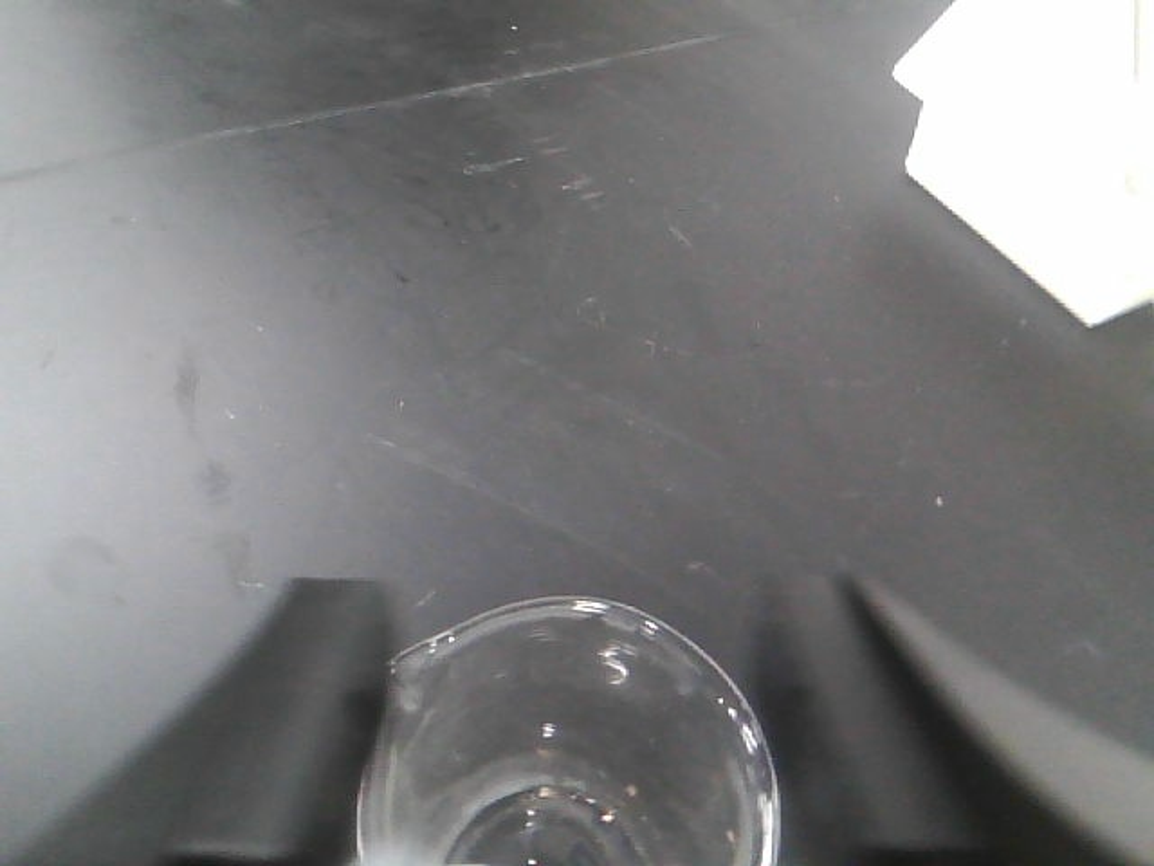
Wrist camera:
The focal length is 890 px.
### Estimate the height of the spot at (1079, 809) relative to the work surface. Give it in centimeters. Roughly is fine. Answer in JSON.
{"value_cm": 21}

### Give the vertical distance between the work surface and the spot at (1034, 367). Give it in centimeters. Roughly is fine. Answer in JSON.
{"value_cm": 0}

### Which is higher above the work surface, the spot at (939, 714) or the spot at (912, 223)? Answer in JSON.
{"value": "spot at (939, 714)"}

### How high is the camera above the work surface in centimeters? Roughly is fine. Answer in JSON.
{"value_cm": 27}

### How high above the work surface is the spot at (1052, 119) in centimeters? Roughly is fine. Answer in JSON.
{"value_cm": 3}

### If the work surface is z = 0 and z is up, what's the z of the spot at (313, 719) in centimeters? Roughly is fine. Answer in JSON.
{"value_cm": 19}

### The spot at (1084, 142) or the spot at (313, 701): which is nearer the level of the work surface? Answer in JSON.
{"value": "spot at (1084, 142)"}

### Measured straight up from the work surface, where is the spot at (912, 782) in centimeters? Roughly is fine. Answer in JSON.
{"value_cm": 20}

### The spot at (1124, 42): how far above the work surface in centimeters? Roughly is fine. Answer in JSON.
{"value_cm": 7}

